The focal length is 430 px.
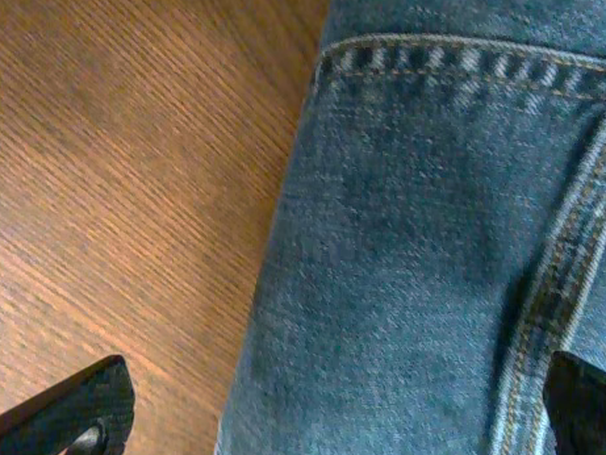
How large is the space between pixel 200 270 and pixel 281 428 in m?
0.07

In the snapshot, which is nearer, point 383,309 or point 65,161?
point 383,309

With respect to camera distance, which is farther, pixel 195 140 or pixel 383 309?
pixel 195 140

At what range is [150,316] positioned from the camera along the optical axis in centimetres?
15.2

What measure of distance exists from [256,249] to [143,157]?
0.05 meters

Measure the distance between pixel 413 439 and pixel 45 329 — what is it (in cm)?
12.2

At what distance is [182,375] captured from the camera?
156 millimetres

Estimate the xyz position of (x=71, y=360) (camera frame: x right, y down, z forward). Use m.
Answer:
(-0.077, 0.045, 0.150)

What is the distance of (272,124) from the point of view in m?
0.15

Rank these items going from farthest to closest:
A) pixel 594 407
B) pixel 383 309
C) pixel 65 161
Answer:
pixel 65 161
pixel 383 309
pixel 594 407

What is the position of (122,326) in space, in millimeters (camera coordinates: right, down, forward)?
(-61, 34, 151)

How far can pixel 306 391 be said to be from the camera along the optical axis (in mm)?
104

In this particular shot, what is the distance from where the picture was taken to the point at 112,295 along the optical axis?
15.0 cm

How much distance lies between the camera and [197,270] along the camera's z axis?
0.15 m

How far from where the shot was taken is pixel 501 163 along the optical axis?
0.315 feet

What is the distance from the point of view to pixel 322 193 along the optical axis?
10.2cm

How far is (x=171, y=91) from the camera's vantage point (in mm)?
144

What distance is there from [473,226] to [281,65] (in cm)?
8.8

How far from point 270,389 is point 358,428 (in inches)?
0.93

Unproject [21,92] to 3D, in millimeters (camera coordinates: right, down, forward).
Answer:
(-86, -42, 138)

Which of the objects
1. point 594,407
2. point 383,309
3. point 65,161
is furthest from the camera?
point 65,161

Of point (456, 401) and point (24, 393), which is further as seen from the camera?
point (24, 393)

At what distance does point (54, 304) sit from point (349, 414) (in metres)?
0.10
